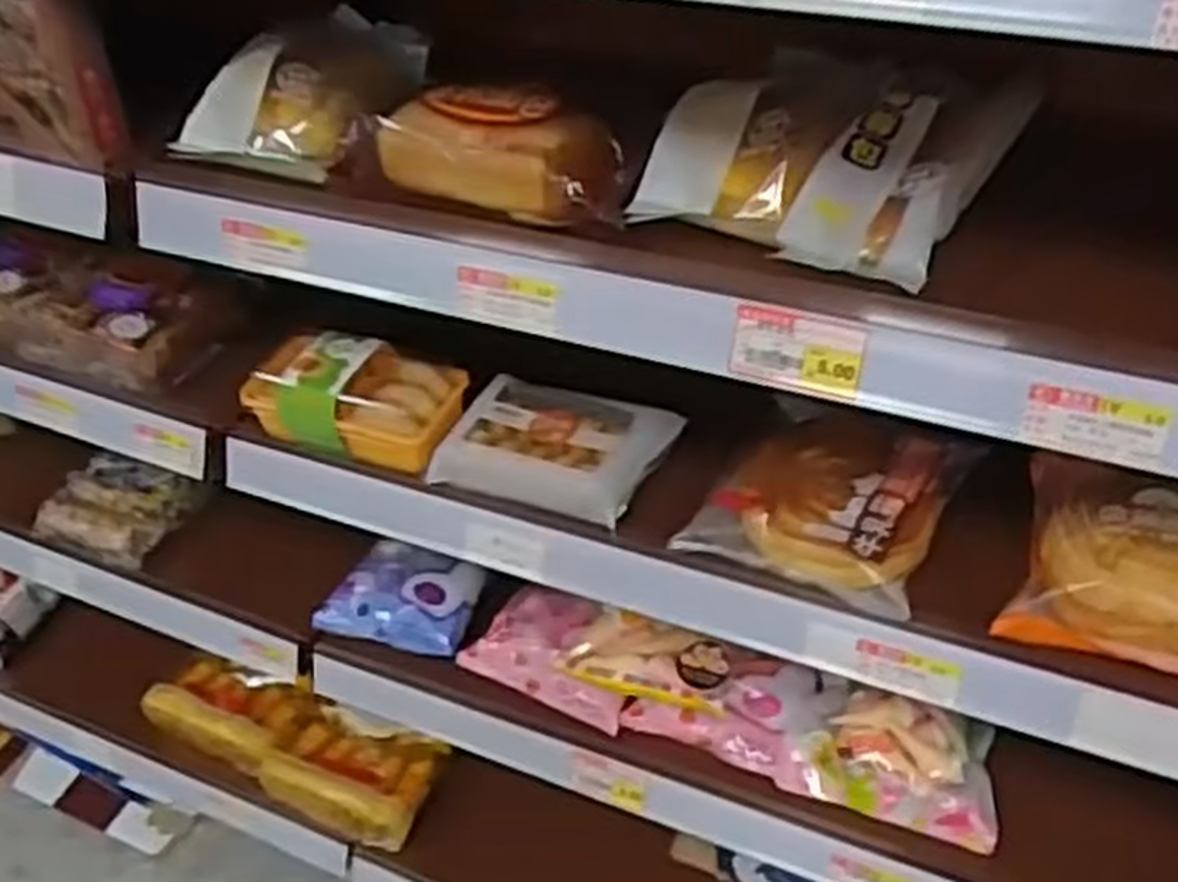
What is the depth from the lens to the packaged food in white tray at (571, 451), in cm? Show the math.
Edges: (424, 479), (685, 419)
Physical size parallel to the image plane ≈ 19.0 cm
Size in pixels = √((685 − 424)² + (479 − 419)²) = 268 px
Focal length ≈ 1150 px
Depth = focal length × physical size / size in pixels = 1150 × 19.0 / 268 = 81.5 cm
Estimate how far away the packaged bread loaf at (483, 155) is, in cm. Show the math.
Edges: (377, 117), (621, 178)
Physical size parallel to the image plane ≈ 14.3 cm
Size in pixels = √((621 − 377)² + (178 − 117)²) = 252 px
Depth = focal length × physical size / size in pixels = 1150 × 14.3 / 252 = 65.3 cm
